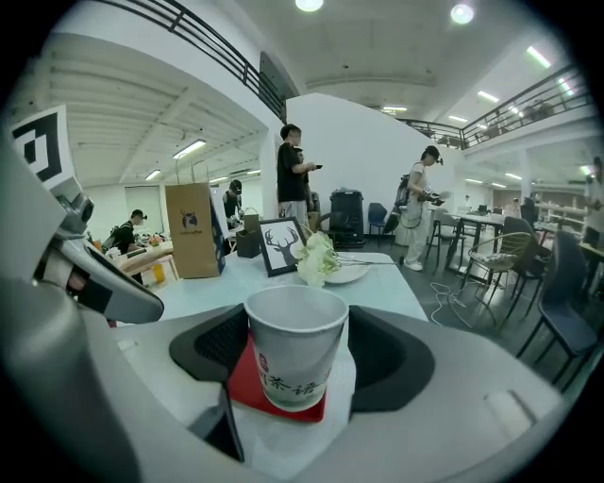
As far as I can tell, point (x=329, y=208) is 2.85 meters from the camera.
Relative to the camera, point (x=226, y=118) sits at a depth of 2.04 meters.
The camera sees point (x=228, y=302) at a depth of 0.27 meters.
Seen from the camera, point (x=271, y=284) lies at a depth of 0.34 meters.
The range from the camera to point (x=283, y=279) is 0.36 meters.
